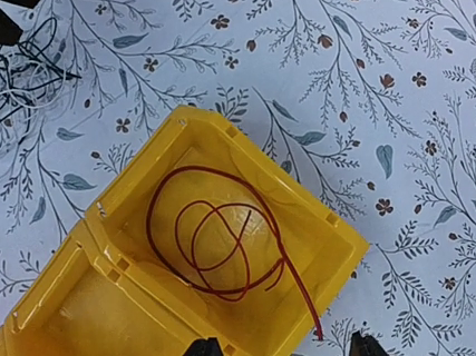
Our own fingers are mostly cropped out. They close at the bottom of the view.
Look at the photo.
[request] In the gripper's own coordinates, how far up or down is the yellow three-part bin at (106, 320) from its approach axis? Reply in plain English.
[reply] It's 0.155 metres down.
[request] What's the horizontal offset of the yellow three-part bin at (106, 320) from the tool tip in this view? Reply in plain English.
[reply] From here, 0.146 metres left.
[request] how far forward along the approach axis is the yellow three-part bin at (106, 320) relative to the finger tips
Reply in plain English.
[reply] Looks like 0.133 metres.
